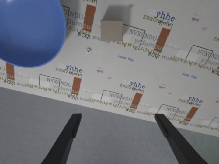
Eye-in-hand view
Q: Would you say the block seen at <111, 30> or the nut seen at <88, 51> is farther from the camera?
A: nut
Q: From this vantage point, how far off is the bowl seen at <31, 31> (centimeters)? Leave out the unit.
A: 32.0
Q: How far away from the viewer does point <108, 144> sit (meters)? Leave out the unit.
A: 1.380
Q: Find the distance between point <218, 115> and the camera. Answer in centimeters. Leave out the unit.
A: 42.1
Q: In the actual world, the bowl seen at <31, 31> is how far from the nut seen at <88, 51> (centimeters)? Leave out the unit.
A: 14.0
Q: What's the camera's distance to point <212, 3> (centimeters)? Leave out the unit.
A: 29.4
